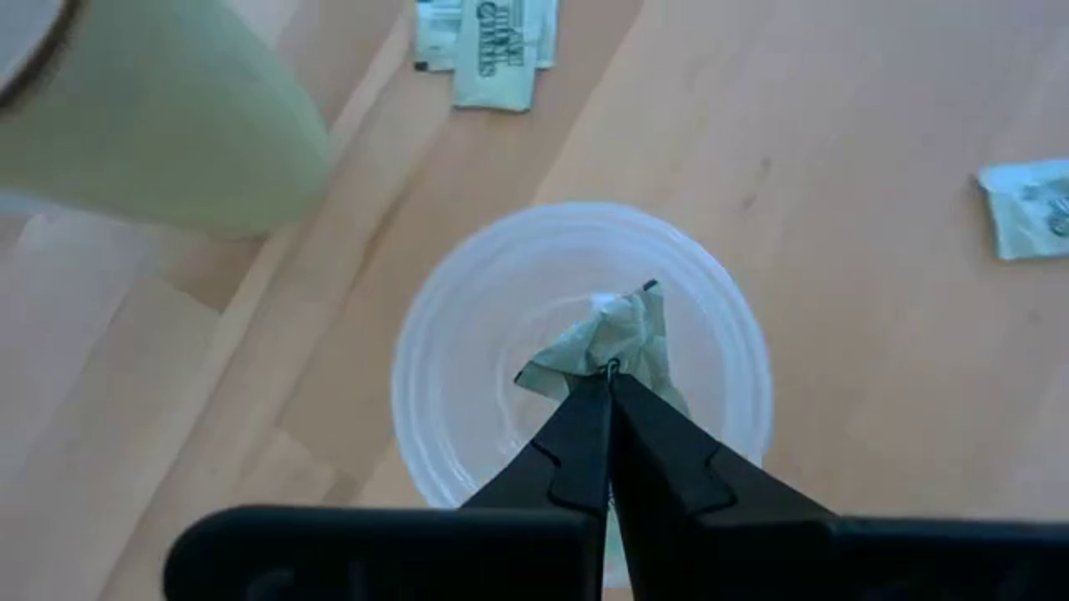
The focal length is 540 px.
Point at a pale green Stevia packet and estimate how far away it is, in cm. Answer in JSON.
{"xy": [1026, 186], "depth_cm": 19.3}
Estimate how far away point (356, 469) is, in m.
0.21
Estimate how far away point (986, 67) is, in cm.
20.0
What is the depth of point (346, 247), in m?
0.23
